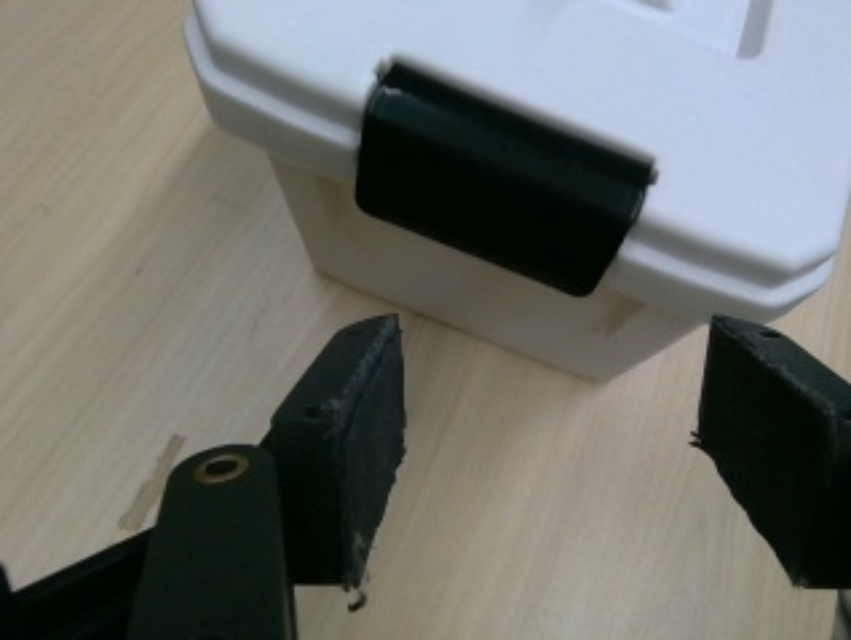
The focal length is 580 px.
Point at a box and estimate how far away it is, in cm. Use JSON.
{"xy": [563, 164], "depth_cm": 13.4}
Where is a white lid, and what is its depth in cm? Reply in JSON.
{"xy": [713, 84], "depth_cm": 15.1}
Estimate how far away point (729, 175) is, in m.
0.141
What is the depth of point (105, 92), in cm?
29.1
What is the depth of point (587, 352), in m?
0.235
